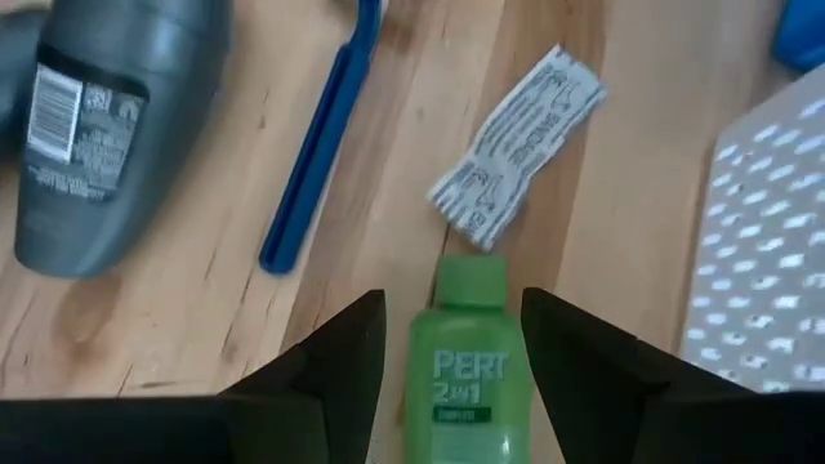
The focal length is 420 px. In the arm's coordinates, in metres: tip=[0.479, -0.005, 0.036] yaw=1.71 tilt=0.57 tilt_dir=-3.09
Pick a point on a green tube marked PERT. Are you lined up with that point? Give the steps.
Green tube marked PERT: at (460, 374)
Going straight down, the gripper lands at: (451, 305)
Offset right in the image ≈ 0.002 m
Offset up in the image ≈ -0.021 m
Image right, in the arm's axes = (cos(yaw), sin(yaw)) = (cos(1.71), sin(1.71)) = (-0.139, 0.990)
Image up, in the arm's axes = (-sin(yaw), cos(yaw)) = (-0.990, -0.139)
Move = offset right × image right + offset up × image up = 0.002 × (-0.139, 0.990) + (-0.021) × (-0.990, -0.139) = (0.021, 0.005) m
Goal = tip + move = (0.479, -0.005) + (0.021, 0.005) = (0.500, 0.000) m
Distance to move = √(0.021² + 0.005²) = 0.022 m
Lined up (within 0.02 m)? 0.022 ≥ 0.02, so no
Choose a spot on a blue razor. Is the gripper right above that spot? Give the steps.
Blue razor: at (316, 154)
Going straight down, the gripper lands at: (451, 305)
Offset right in the image ≈ -0.045 m
Offset up in the image ≈ 0.051 m
Image right, in the arm's axes = (cos(yaw), sin(yaw)) = (cos(1.71), sin(1.71)) = (-0.139, 0.990)
Image up, in the arm's axes = (-sin(yaw), cos(yaw)) = (-0.990, -0.139)
Move = offset right × image right + offset up × image up = -0.045 × (-0.139, 0.990) + 0.051 × (-0.990, -0.139) = (-0.044, -0.052) m
Goal = tip + move = (0.479, -0.005) + (-0.044, -0.052) = (0.435, -0.057) m
Distance to move = √((-0.044)² + (-0.052)²) = 0.068 m
Lined up (within 0.02 m)? 0.068 ≥ 0.02, so no
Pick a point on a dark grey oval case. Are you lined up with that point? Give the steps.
Dark grey oval case: at (105, 129)
Going straight down, the gripper lands at: (451, 305)
Offset right in the image ≈ -0.100 m
Offset up in the image ≈ 0.047 m
Image right, in the arm's axes = (cos(yaw), sin(yaw)) = (cos(1.71), sin(1.71)) = (-0.139, 0.990)
Image up, in the arm's axes = (-sin(yaw), cos(yaw)) = (-0.990, -0.139)
Move = offset right × image right + offset up × image up = -0.100 × (-0.139, 0.990) + 0.047 × (-0.990, -0.139) = (-0.033, -0.106) m
Goal = tip + move = (0.479, -0.005) + (-0.033, -0.106) = (0.446, -0.111) m
Distance to move = √((-0.033)² + (-0.106)²) = 0.111 m
Lined up (within 0.02 m)? 0.111 ≥ 0.02, so no
